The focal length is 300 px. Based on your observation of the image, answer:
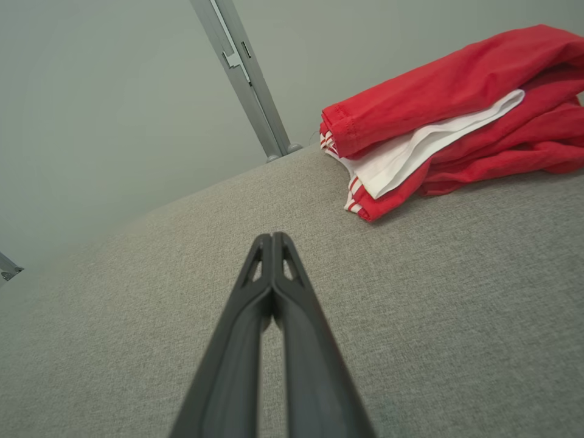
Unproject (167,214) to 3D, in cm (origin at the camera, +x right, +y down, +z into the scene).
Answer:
(-17.6, -0.7, 41.0)

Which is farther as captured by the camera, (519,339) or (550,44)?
(550,44)

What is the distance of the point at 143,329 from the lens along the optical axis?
0.25m

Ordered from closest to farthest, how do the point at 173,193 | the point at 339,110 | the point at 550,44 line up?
the point at 550,44 → the point at 339,110 → the point at 173,193

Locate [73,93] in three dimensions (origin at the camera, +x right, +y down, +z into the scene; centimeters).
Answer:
(-44.7, -25.9, 56.3)

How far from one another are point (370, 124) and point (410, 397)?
185 millimetres

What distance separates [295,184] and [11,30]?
62.4cm

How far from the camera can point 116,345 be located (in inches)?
9.61

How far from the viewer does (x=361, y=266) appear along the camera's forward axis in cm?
21.9

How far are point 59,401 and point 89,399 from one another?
0.04m

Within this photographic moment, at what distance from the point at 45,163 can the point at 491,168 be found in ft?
2.81

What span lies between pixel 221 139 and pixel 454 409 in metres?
0.63

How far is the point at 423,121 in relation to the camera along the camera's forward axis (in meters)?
0.24

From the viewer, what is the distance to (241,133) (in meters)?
0.67

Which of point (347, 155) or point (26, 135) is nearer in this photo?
point (347, 155)

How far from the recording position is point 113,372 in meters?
0.22

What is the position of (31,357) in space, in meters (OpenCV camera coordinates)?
(-0.265, 0.142, 0.274)

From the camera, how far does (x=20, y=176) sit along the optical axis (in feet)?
2.19

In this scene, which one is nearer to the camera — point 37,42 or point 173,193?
point 37,42

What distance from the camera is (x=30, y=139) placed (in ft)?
2.01

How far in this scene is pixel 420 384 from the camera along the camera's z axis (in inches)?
6.21

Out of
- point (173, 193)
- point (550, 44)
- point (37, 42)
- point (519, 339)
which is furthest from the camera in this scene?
point (173, 193)
